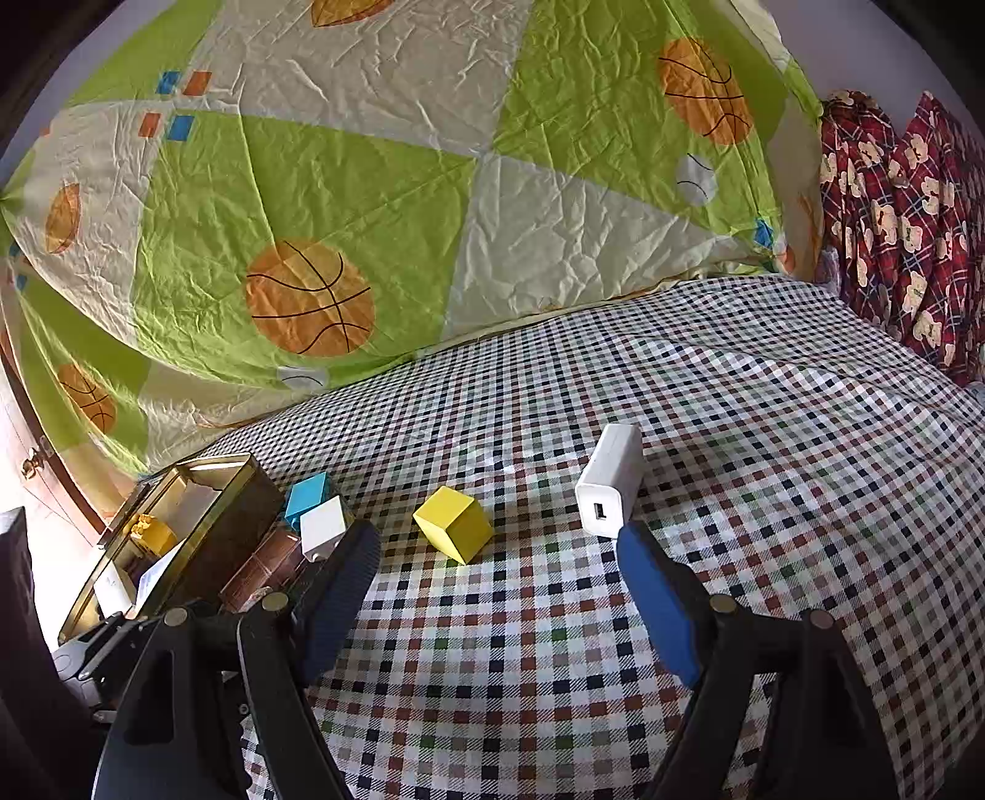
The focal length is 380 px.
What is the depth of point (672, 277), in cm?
40.6
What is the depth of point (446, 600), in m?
0.175
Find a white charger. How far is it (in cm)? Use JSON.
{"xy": [607, 487], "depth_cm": 16.0}
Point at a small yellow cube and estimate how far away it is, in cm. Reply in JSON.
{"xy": [453, 520], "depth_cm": 18.1}
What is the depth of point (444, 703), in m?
0.128
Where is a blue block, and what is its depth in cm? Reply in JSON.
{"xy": [313, 490], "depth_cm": 23.8}
